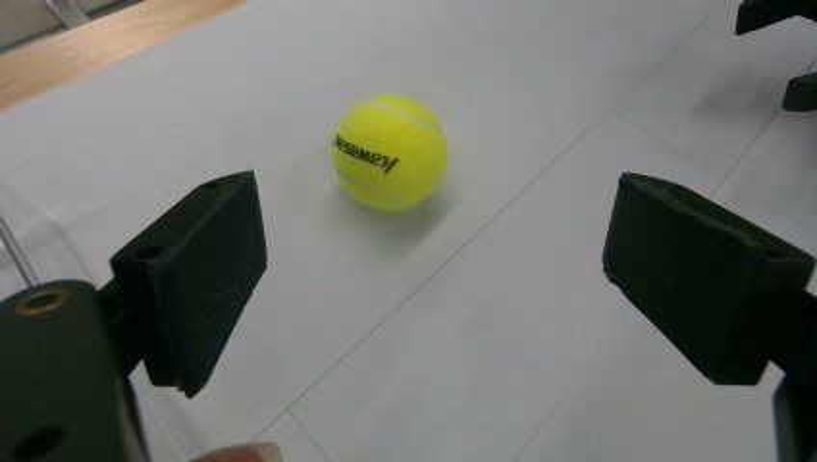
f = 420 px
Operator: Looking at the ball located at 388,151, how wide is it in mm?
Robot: ~63 millimeters
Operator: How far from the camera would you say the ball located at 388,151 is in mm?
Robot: ~214 millimeters
